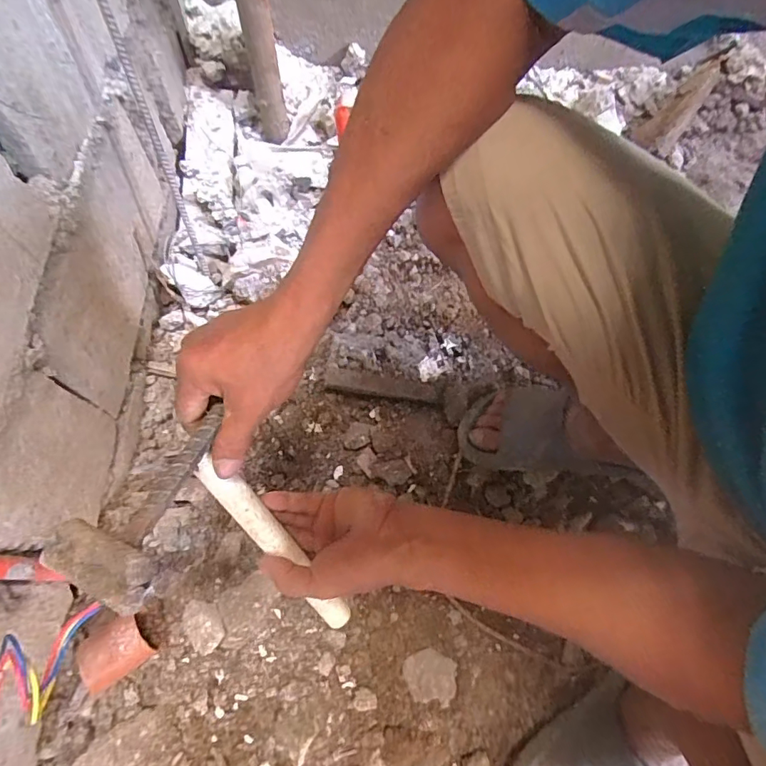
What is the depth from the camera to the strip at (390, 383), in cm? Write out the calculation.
Opposite edges: (323, 377), (440, 395)
Actual span across the line of sight ≈ 17.4 cm
Span in pixels = √((440 - 323)² + (395 - 377)²) = 118 px
Focal length ≈ 480 px
Distance = focal length · actual span / span in pixels = 480 · 17.4 / 118 = 70.8 cm
